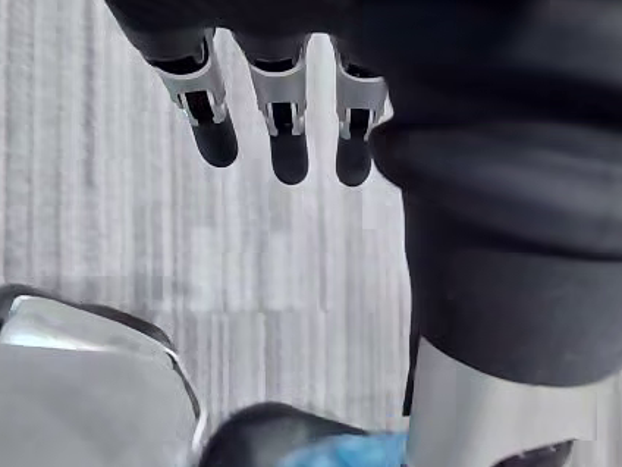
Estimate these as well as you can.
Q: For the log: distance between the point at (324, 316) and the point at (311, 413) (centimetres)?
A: 13.5 centimetres
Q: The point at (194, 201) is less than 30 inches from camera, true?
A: yep
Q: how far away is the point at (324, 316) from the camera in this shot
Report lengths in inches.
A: 25.3 inches
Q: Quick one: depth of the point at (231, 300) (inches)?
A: 23.3 inches
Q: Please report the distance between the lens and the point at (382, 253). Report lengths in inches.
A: 27.1 inches
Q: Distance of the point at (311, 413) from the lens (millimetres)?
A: 623 millimetres
